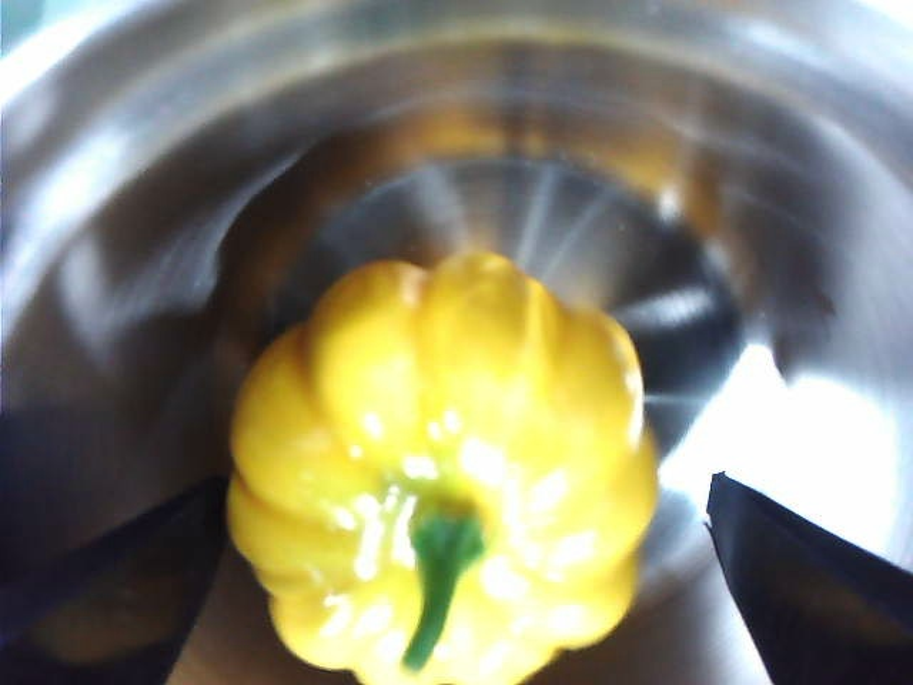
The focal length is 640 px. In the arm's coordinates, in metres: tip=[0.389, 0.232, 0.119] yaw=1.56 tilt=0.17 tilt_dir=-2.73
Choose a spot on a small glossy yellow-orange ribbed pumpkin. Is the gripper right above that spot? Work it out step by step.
Small glossy yellow-orange ribbed pumpkin: at (442, 471)
Where the gripper would land: (473, 495)
Gap right in the picture ≈ -0.003 m
Gap up in the picture ≈ 0.016 m
Picture right, in the arm's axes = (cos(yaw), sin(yaw)) = (cos(1.56), sin(1.56)) = (0.011, 1.000)
Picture up, in the arm's axes = (-sin(yaw), cos(yaw)) = (-1.000, 0.011)
Move = gap right · picture right + gap up · picture up = -0.003 · (0.011, 1.000) + 0.016 · (-1.000, 0.011) = (-0.016, -0.003) m
Goal = tip + move = (0.389, 0.232) + (-0.016, -0.003) = (0.373, 0.229) m
Distance to move = √((-0.016)² + (-0.003)²) = 0.016 m
Lined up (within 0.02 m)? 0.016 < 0.02, so yes
